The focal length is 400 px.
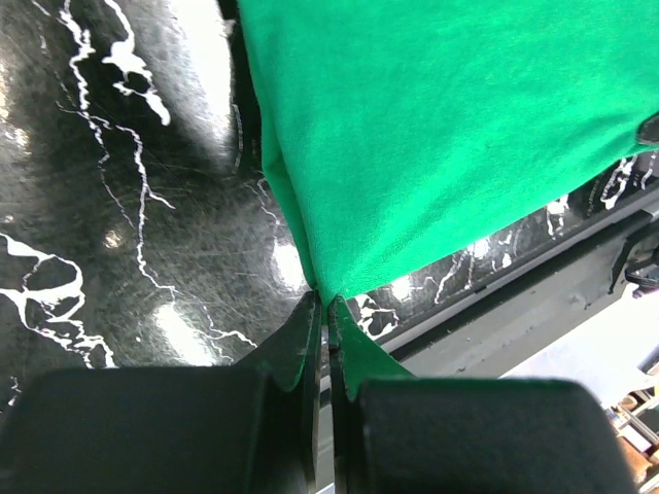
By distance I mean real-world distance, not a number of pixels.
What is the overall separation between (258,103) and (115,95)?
4.5 cm

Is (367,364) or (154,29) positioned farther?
(154,29)

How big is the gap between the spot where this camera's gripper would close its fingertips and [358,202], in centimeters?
4.4

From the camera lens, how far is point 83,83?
0.12 meters

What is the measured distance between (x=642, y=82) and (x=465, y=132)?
11.6 centimetres

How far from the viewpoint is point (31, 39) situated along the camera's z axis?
0.349 feet

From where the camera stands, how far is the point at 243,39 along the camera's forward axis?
130 mm

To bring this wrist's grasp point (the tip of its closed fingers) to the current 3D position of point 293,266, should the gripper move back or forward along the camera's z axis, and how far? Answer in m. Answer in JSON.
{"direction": "forward", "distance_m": 0.046}

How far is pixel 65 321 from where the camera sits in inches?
6.14

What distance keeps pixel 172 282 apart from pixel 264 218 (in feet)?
0.15

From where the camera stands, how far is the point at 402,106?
0.16m

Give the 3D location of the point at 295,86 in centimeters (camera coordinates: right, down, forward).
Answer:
(-1.3, -5.7, 14.0)

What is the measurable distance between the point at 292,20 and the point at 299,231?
7.2 cm

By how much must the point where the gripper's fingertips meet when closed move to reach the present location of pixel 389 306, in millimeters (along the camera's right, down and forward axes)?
(38, 15, 101)

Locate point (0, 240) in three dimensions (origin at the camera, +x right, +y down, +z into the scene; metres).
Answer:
(-0.108, -0.003, 0.130)

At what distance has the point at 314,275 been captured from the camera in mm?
148

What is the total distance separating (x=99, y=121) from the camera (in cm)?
12.4

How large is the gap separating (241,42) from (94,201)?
2.87 inches

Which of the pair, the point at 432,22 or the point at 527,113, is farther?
the point at 527,113

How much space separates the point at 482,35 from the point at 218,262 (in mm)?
147

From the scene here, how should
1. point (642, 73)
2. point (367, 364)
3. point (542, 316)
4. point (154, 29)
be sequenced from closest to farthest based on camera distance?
point (367, 364)
point (154, 29)
point (642, 73)
point (542, 316)

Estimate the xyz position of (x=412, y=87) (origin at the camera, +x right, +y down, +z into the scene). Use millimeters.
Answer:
(33, -65, 160)

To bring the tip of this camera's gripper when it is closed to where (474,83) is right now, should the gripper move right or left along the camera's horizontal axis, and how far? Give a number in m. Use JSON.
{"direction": "right", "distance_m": 0.064}

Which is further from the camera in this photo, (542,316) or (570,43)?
(542,316)

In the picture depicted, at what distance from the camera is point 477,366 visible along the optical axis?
0.35 meters

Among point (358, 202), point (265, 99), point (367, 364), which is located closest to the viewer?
point (367, 364)

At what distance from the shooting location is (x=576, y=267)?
13.46 inches
